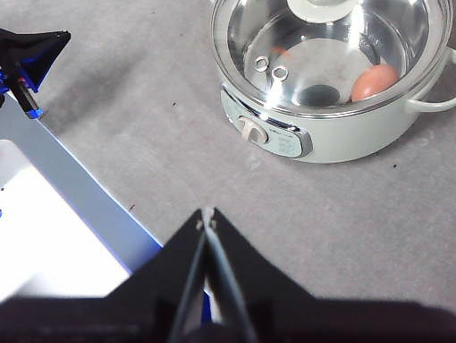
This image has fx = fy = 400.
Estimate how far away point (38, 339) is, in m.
0.052
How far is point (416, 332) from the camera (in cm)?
5.3
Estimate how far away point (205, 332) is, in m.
0.078
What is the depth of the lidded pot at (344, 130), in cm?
38.5
